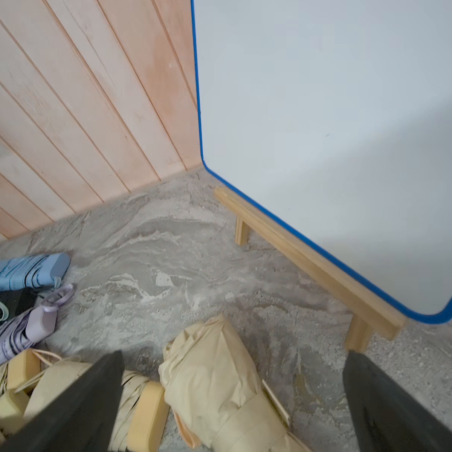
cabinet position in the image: not found
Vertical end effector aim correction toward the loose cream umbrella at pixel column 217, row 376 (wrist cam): down
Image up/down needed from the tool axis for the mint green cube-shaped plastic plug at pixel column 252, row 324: no mint green cube-shaped plastic plug in view
